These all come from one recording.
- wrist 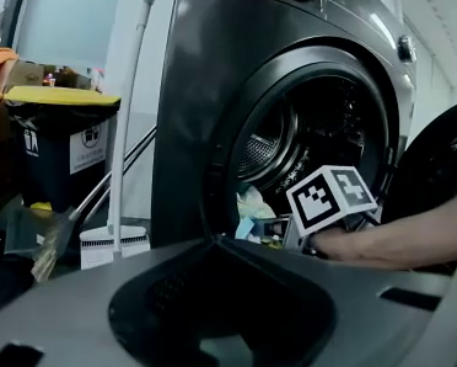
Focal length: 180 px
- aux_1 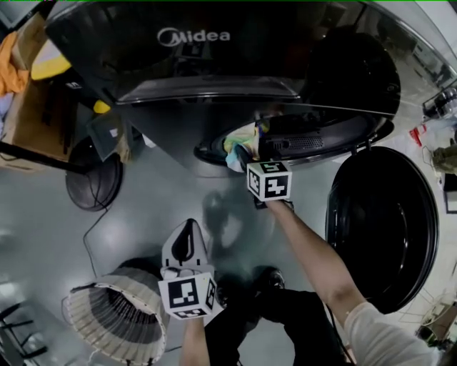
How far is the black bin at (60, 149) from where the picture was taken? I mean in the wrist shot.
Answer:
500 millimetres.
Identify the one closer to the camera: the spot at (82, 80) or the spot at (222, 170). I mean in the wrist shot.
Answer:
The spot at (222, 170).
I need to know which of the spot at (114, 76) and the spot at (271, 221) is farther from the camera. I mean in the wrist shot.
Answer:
The spot at (114, 76).
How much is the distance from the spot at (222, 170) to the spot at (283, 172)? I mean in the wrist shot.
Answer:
597 millimetres.
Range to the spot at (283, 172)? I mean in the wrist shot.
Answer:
803 millimetres.
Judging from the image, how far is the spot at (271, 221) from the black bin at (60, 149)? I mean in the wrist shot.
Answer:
699 millimetres.
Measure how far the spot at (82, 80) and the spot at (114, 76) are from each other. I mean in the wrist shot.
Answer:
627 millimetres.
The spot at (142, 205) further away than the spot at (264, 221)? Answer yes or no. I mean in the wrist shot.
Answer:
Yes.
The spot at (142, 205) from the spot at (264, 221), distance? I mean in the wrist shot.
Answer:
690 millimetres.
